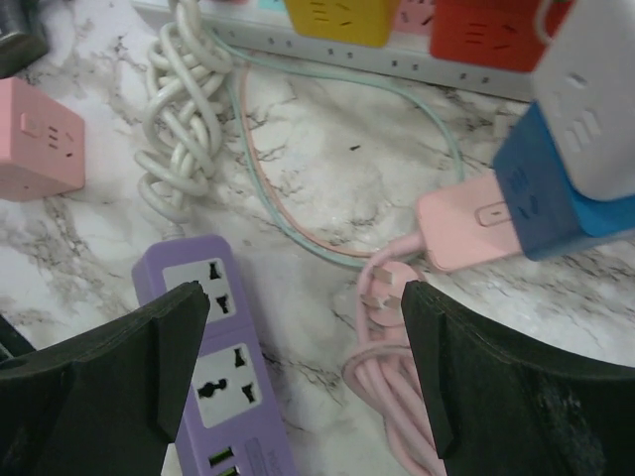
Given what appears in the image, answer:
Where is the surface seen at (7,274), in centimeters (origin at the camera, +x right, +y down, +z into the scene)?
(-23.4, 2.6, 28.8)

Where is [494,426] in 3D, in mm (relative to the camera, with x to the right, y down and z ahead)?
(34, 36, 74)

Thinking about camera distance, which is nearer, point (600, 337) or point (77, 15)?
point (600, 337)

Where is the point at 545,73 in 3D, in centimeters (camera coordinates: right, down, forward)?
(7.9, -5.9, 13.6)

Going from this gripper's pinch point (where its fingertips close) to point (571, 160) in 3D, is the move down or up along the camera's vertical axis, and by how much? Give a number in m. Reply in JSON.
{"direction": "up", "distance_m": 0.047}

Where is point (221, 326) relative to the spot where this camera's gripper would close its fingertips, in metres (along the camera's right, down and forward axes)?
(-0.046, 0.026, 0.057)

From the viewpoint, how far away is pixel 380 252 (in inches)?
8.58

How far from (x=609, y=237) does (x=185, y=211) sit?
0.689ft

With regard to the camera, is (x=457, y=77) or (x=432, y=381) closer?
(x=432, y=381)

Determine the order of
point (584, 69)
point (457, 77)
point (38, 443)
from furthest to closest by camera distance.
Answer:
point (457, 77)
point (584, 69)
point (38, 443)

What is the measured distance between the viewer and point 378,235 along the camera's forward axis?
242mm

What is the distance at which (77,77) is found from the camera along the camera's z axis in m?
0.31

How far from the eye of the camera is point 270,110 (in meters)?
0.27

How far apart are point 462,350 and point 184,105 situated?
22.1 cm

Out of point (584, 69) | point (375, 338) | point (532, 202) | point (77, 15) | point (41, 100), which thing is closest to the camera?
point (584, 69)

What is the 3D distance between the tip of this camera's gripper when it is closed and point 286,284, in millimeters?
100

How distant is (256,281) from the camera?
0.25 m

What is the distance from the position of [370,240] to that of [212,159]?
4.88 inches

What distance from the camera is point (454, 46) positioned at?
0.672 ft

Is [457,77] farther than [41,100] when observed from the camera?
No

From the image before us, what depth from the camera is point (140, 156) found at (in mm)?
226

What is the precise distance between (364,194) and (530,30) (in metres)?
0.12

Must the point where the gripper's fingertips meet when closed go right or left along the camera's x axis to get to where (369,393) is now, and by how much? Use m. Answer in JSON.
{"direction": "right", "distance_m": 0.031}

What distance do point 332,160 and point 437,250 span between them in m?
0.10

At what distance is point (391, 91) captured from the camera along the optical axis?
0.841ft

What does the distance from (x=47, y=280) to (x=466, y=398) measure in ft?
0.99

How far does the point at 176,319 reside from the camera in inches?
4.62
